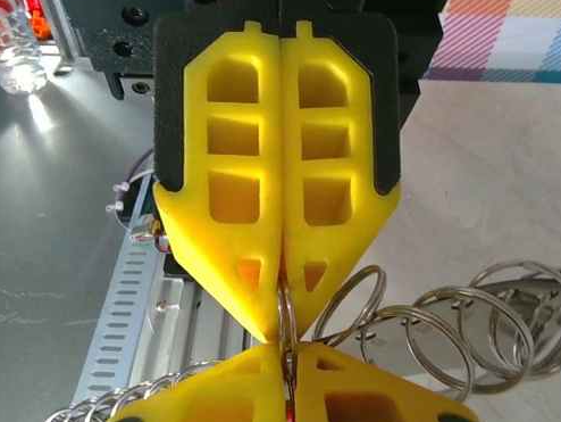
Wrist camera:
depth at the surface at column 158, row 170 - 8.6 centimetres.
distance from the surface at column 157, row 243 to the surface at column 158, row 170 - 36.9 centimetres.
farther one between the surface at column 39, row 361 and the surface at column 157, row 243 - The surface at column 157, row 243.
